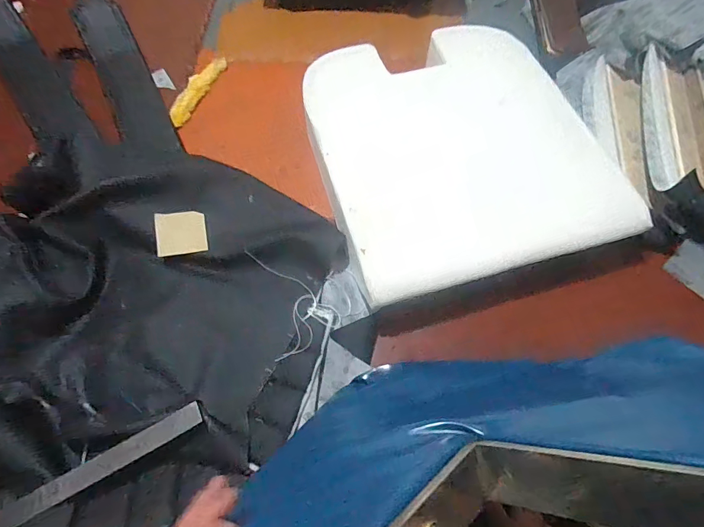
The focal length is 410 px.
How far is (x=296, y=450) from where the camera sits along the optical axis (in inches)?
22.81

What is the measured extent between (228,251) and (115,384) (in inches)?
10.56

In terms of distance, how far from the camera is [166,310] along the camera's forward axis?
666 mm

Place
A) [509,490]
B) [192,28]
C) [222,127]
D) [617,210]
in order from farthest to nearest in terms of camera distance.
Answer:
[192,28] → [222,127] → [617,210] → [509,490]

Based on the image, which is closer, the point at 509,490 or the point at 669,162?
the point at 509,490

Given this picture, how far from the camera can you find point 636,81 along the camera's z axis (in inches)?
33.84

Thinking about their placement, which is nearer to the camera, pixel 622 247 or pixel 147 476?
pixel 147 476

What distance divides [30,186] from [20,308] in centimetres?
23.1

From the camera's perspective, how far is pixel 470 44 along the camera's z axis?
83.5 centimetres

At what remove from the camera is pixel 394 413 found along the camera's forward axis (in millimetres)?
597

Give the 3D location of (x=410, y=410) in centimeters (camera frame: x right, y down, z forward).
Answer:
(8.6, 21.6, 59.5)

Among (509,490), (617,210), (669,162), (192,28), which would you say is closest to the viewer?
(509,490)

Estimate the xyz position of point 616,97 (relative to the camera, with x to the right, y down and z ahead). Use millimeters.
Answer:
(567, -356, 871)

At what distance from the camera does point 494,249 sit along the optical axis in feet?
2.357

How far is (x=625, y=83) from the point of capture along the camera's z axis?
34.16 inches

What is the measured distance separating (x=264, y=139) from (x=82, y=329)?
51.8 centimetres

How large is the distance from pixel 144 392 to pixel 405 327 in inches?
16.65

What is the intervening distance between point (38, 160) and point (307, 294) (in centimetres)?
57.4

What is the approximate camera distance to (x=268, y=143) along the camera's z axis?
0.900 meters

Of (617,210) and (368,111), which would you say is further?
(368,111)

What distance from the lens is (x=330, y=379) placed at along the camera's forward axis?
63.4 centimetres

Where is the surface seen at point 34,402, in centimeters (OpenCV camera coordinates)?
(-45.6, 20.0, 58.1)

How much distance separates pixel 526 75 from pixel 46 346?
97.4cm
